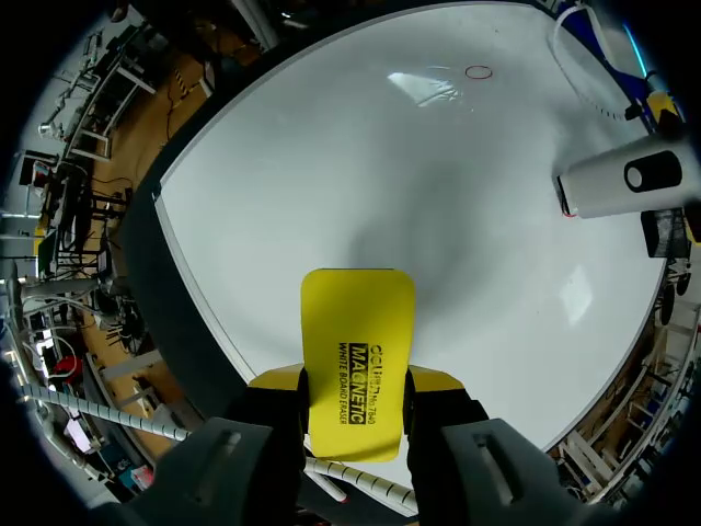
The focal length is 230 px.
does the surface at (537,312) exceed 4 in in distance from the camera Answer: Yes
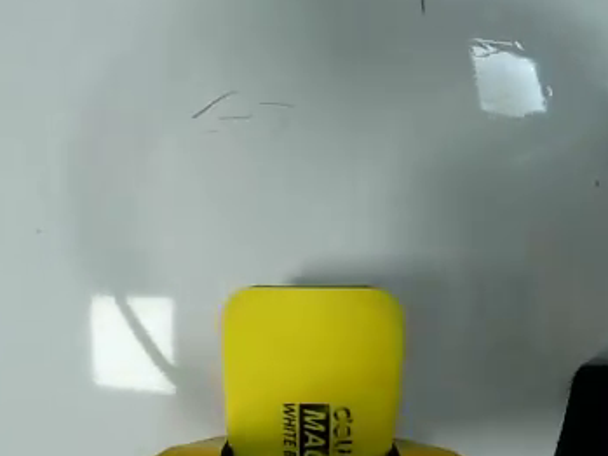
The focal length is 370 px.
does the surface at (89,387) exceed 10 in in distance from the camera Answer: No
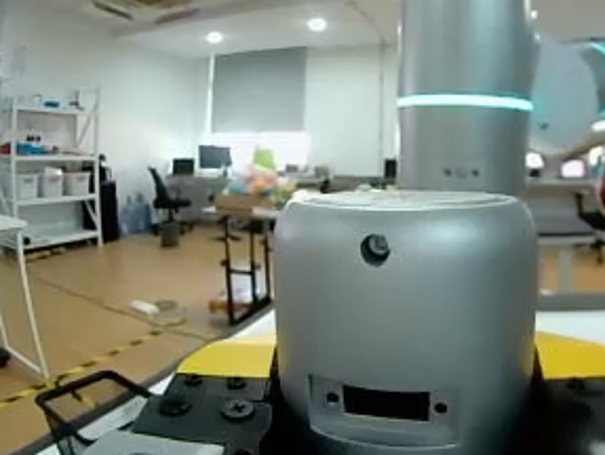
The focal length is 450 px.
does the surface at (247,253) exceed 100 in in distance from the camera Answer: Yes
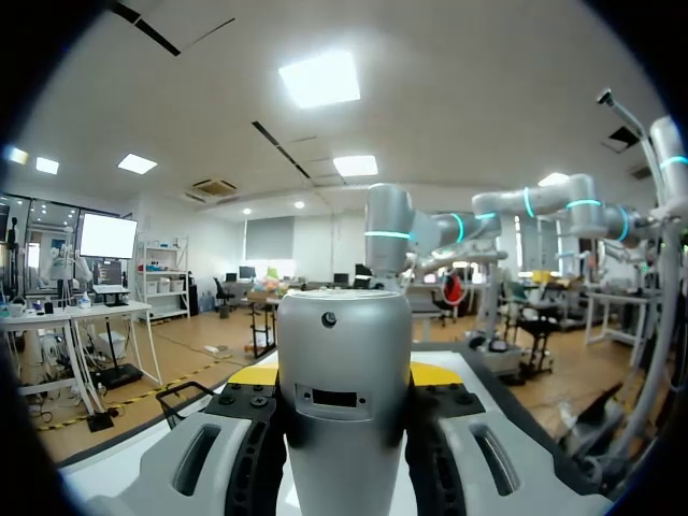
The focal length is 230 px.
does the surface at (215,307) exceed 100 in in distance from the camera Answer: Yes
